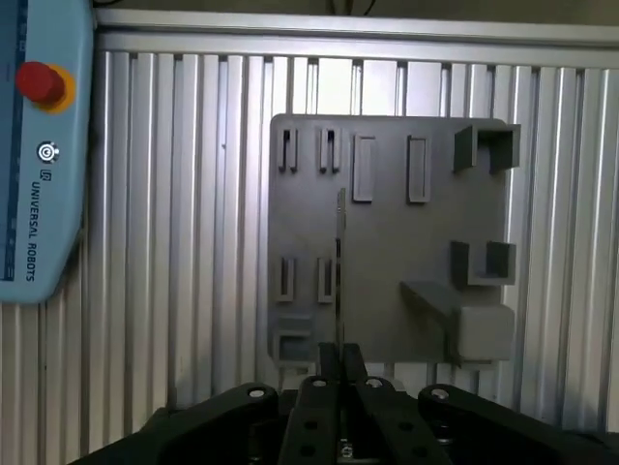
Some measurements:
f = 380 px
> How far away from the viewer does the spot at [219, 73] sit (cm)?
Somewhere near 34.0 centimetres.
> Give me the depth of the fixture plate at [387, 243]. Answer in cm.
33.3 centimetres or so.
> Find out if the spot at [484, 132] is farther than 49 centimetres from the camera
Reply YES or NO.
NO
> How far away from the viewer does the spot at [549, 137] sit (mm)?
About 340 millimetres from the camera.
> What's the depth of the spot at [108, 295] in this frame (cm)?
The camera is 34.3 centimetres from the spot at [108, 295].
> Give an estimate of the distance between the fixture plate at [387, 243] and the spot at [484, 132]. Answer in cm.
Roughly 11.8 centimetres.
